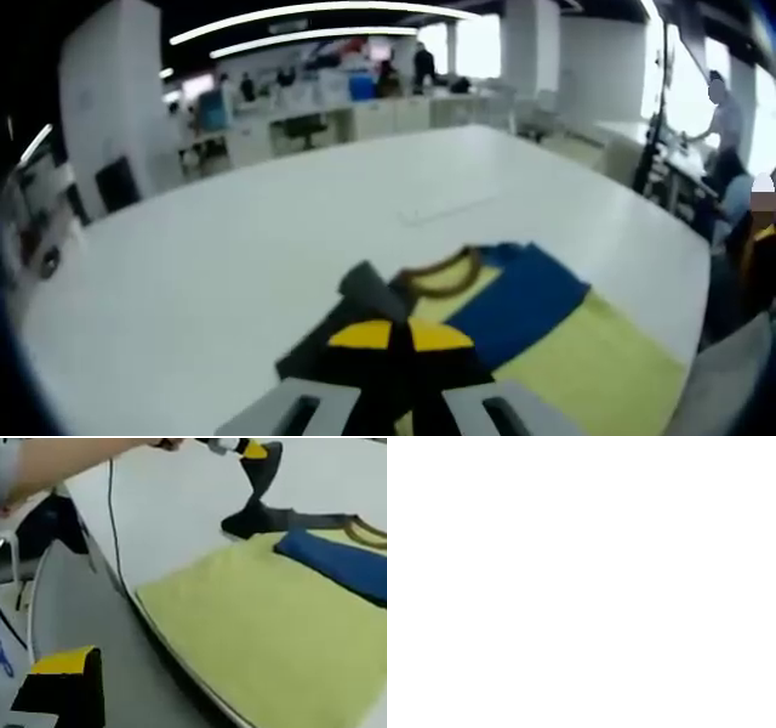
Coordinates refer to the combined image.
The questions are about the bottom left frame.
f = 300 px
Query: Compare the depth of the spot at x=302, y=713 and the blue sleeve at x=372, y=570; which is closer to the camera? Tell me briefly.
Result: The spot at x=302, y=713 is closer to the camera.
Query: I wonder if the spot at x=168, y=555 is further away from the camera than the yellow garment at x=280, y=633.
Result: Yes.
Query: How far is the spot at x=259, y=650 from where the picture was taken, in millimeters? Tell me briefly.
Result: It's roughly 362 mm from the lens.
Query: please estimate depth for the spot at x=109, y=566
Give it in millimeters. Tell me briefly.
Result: Somewhere near 574 mm.
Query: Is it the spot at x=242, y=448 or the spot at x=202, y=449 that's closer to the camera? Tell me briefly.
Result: The spot at x=242, y=448 is closer to the camera.
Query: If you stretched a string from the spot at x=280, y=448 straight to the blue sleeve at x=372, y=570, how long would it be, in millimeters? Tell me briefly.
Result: Best guess: 255 mm.
